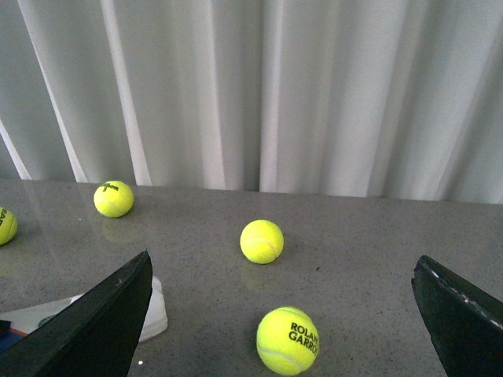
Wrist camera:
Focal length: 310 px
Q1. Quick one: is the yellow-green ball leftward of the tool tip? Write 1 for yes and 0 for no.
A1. 0

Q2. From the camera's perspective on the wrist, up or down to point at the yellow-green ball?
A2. Down

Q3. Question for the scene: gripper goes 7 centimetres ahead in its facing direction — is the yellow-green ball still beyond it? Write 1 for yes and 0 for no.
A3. 1

